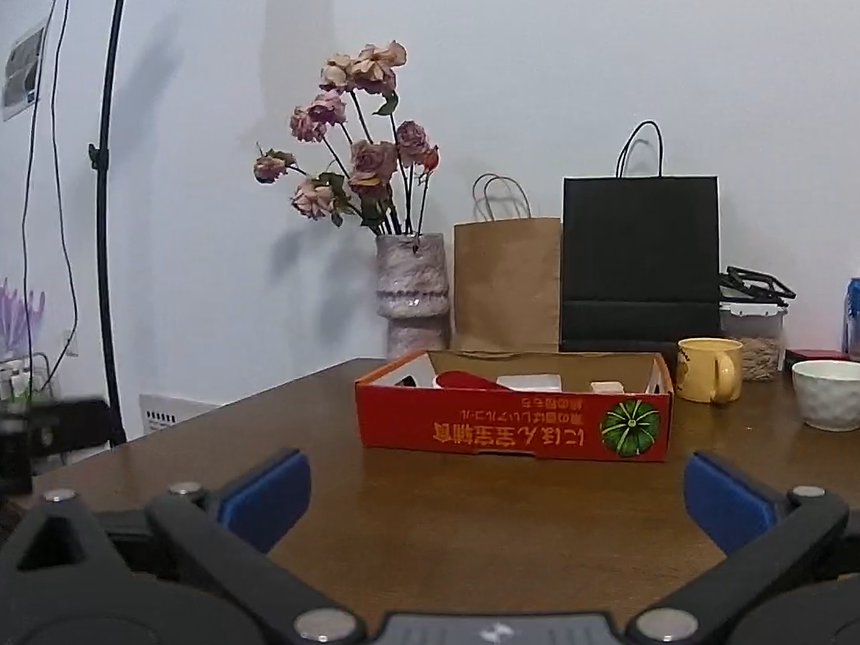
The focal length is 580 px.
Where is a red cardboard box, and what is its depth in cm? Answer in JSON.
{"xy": [514, 430], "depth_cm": 57.8}
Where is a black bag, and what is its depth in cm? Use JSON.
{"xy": [641, 261], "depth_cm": 90.5}
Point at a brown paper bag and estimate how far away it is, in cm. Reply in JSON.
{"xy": [506, 285], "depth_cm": 101.9}
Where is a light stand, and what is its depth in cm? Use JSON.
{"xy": [102, 202], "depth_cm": 95.5}
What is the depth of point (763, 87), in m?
0.910
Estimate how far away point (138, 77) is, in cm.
133.0
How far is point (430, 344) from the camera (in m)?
1.050
